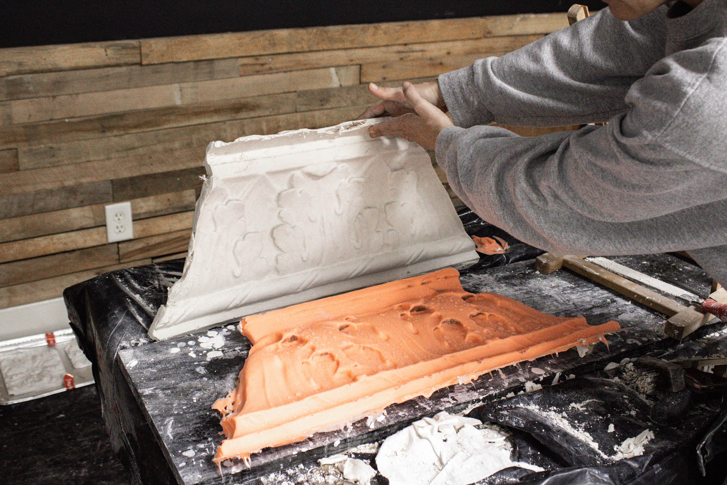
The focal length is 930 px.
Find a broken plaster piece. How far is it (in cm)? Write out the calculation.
Location: (309, 223)
Opposite edges: (169, 290), (440, 186)
Size in pixels = √((440 − 169)² + (290 − 186)²) = 290 px
True size ≈ 60.2 cm
Depth = focal length × true size / size in pixels = 930 × 60.2 / 290 = 193.1 cm
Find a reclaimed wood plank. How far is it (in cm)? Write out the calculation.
Location: (306, 40)
Opposite edges: (141, 52), (481, 26)
Size in pixels = √((481 − 141)² + (52 − 26)²) = 341 px
True size ≈ 97.4 cm
Depth = focal length × true size / size in pixels = 930 × 97.4 / 341 = 265.6 cm
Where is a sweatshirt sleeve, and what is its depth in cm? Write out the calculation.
Location: (565, 80)
Opposite edges: (449, 108), (663, 43)
Size in pixels = √((663 − 449)² + (108 − 43)²) = 224 px
True size ≈ 44.8 cm
Depth = focal length × true size / size in pixels = 930 × 44.8 / 224 = 186.0 cm
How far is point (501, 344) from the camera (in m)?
1.780
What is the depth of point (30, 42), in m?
2.306
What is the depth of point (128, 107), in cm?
248.5
